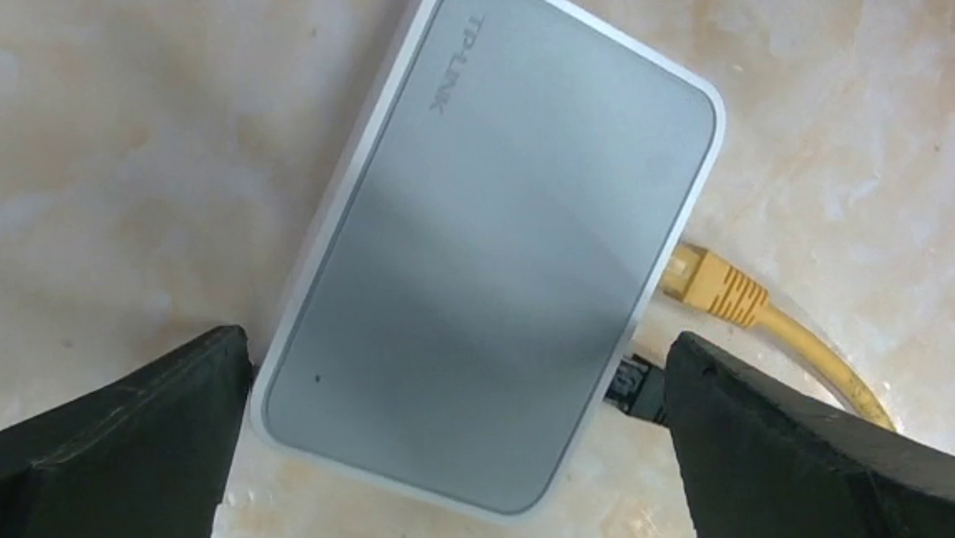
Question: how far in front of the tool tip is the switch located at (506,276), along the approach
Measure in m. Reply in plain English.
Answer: For the fingertips to be even with the switch located at (506,276), the arm must advance 0.009m.

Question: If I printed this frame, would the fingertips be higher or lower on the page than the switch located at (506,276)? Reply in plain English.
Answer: The fingertips are lower in the frame.

